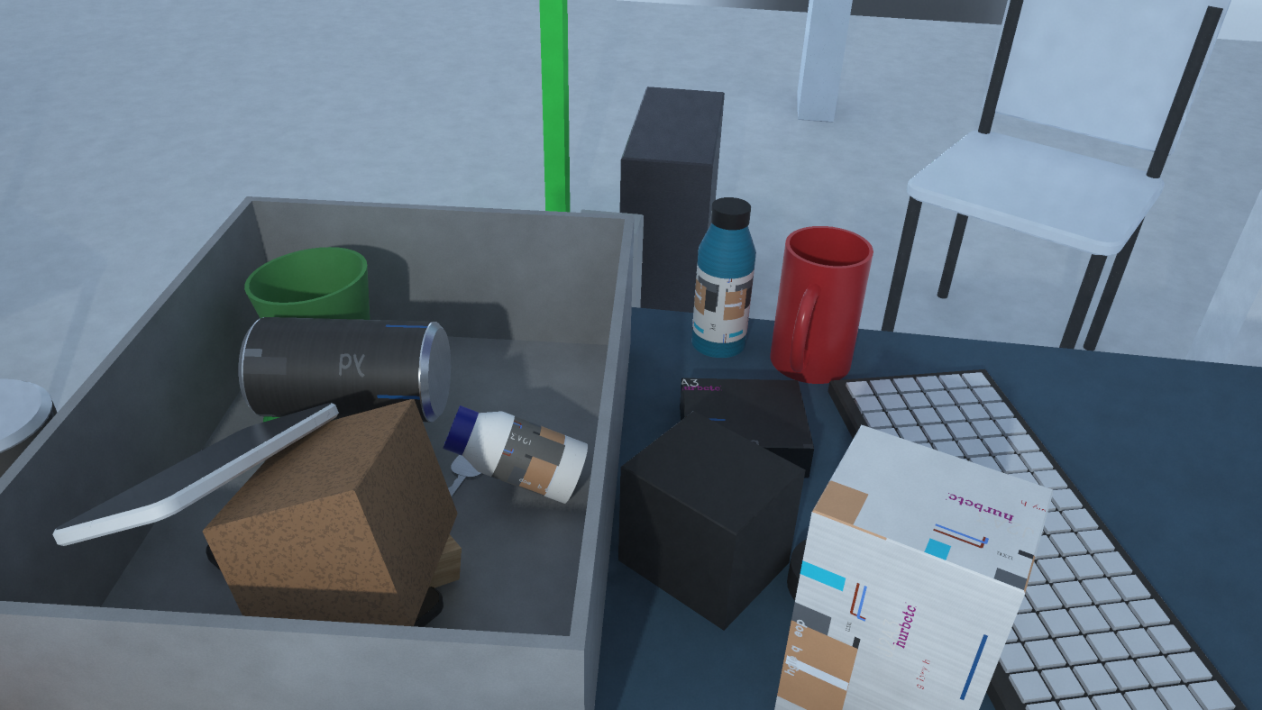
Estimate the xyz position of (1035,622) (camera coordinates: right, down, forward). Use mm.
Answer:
(233, 154, 547)

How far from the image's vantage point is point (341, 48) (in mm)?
4067

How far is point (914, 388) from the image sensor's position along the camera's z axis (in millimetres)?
727

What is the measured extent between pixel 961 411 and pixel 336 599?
473 mm

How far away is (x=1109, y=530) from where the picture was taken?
0.614 m

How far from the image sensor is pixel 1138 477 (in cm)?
67.7

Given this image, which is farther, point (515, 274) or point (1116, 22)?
point (1116, 22)

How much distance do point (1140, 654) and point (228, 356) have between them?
0.630 m

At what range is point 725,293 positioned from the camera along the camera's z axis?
74.7 cm

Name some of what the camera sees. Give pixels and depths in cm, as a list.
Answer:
- can [343, 365]: 59.4 cm

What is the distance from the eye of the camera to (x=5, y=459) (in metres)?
0.514

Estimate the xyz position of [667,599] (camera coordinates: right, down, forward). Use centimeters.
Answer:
(2.2, 14.8, 57.5)

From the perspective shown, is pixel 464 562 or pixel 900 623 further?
pixel 464 562

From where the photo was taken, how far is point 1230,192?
3.108m

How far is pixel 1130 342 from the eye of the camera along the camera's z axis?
7.772 feet

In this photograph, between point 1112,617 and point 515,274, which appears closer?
point 1112,617

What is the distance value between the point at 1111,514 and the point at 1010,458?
0.073m

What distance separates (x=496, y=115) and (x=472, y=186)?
595 mm
